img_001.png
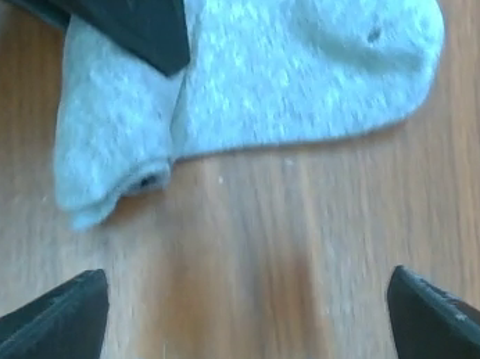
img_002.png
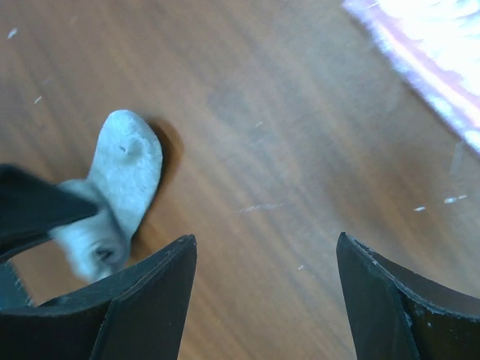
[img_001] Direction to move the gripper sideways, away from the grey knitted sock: left.
